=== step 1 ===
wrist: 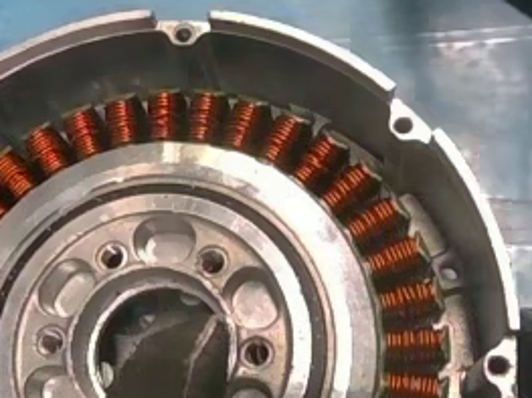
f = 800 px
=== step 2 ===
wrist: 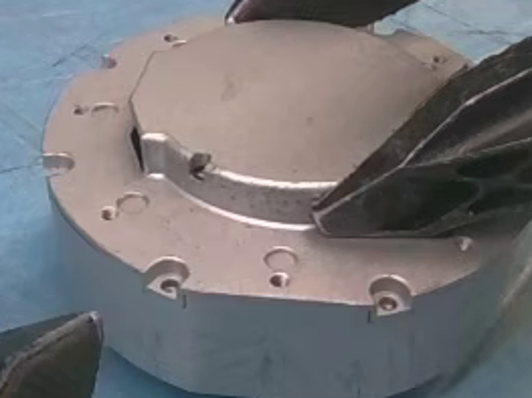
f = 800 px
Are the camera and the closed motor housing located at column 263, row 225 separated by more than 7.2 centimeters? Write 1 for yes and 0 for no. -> 1
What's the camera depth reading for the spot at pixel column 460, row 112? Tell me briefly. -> Looks like 11.5 centimeters.
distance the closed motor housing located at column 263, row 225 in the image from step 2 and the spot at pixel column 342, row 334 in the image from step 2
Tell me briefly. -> About 2.3 centimeters, straight-line.
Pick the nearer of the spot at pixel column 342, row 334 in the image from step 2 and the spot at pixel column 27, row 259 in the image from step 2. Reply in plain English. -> The spot at pixel column 342, row 334 in the image from step 2.
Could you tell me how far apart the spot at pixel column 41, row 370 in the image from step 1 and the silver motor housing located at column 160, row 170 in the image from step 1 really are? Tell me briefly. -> Around 3.3 centimeters.
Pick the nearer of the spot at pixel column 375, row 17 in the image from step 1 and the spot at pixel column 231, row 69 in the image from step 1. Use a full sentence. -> The spot at pixel column 231, row 69 in the image from step 1 is nearer.
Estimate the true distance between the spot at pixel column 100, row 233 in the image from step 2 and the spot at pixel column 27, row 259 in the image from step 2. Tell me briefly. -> Straight line: 5.3 centimeters.
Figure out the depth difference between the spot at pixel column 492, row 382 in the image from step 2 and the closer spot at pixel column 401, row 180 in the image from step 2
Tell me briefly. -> Close to 3.3 centimeters.
